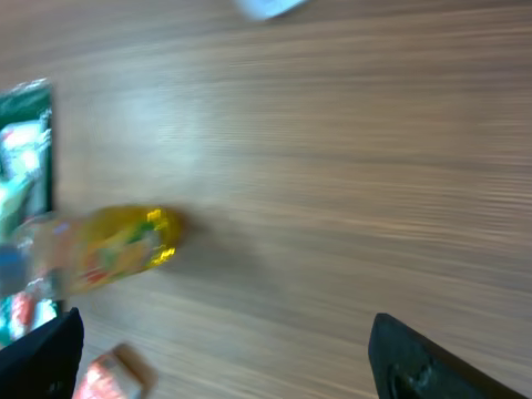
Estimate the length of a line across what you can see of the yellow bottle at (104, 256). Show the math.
Physical span ≈ 5.1 cm
Edge pixels: (91, 214), (112, 280)
Span in the image = sqrt((112 - 91)^2 + (280 - 214)^2) = 69 px
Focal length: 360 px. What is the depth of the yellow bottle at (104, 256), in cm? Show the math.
Depth = focal length * physical span / span in the image = 360 * 5.1 / 69 = 26.6 cm
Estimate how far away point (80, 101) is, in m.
0.371
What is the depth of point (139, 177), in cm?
34.4
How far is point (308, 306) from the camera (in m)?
0.280
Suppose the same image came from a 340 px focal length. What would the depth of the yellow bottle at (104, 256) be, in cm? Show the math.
Depth = focal length * physical span / span in the image = 340 * 5.1 / 69 = 25.1 cm
